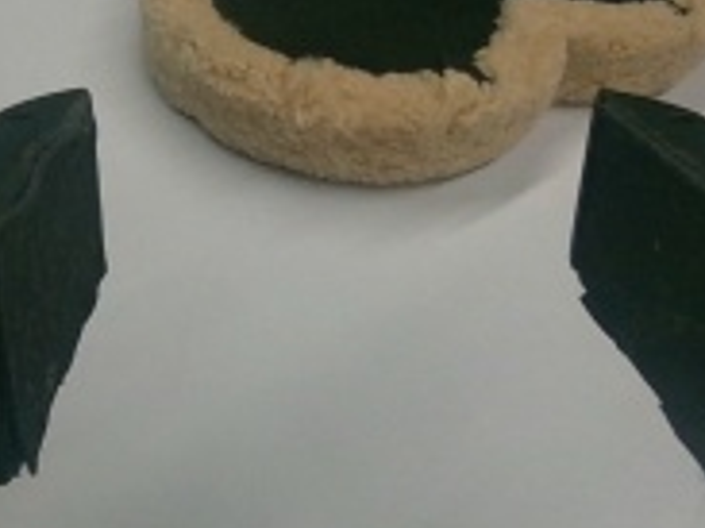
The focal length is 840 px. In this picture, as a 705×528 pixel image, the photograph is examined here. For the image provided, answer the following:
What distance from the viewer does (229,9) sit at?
0.782 ft

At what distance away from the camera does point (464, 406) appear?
7.52 inches

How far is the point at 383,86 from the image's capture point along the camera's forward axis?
219mm

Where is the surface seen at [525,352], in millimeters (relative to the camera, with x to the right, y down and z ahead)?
(40, 20, 204)

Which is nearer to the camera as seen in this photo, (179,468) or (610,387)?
(179,468)

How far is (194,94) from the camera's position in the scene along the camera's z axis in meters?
0.226

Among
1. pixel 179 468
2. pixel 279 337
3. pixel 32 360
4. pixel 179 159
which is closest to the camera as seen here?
pixel 32 360

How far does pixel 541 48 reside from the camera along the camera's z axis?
0.244 meters

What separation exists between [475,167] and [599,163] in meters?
0.144

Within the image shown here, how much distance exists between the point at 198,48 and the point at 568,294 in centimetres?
11.8

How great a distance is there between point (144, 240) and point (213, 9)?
0.075 metres

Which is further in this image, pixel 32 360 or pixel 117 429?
pixel 117 429

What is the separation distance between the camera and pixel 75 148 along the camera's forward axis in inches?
3.61

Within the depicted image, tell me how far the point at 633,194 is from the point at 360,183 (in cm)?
13.6

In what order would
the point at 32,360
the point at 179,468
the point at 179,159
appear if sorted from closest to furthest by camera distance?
the point at 32,360
the point at 179,468
the point at 179,159

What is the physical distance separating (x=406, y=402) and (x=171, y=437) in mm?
52

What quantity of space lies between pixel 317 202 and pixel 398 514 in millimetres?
88

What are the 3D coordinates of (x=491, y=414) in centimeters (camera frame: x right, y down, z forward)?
(3.0, 3.3, 19.1)

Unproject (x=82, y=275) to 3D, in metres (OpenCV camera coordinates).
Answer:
(-0.032, 0.001, 0.096)

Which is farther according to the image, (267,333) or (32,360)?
(267,333)

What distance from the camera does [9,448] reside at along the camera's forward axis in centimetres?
7.9

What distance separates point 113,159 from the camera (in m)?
0.225

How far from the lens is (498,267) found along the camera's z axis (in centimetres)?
22.2
